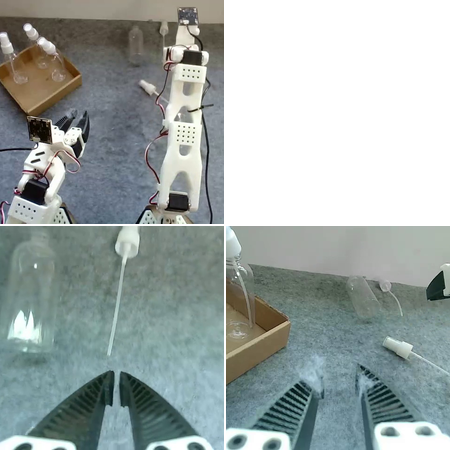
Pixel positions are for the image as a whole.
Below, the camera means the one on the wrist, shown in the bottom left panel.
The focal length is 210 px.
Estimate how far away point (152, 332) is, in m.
0.207
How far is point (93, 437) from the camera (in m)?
0.089
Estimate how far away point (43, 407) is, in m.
0.186
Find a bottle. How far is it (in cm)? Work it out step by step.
Position in the image: (29, 296)
Edge pixels: (7, 287), (56, 292)
Size in pixels = √((56 − 7)² + (292 − 287)²) = 49 px
Real size ≈ 5.0 cm
Depth = focal length × real size / size in pixels = 210 × 5.0 / 49 = 21.4 cm
